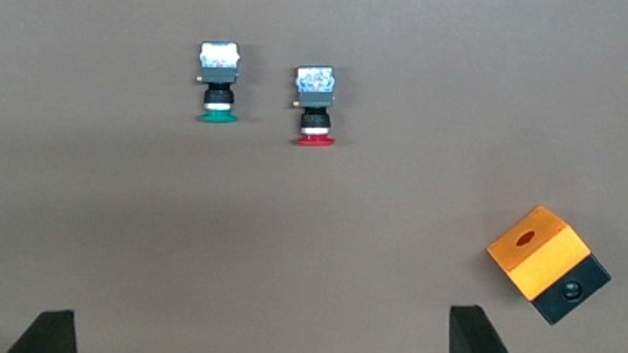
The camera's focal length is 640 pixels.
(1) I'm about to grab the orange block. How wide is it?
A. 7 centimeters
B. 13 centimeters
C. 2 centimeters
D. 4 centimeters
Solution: A.
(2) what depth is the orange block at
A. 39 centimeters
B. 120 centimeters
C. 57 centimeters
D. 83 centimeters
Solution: C.
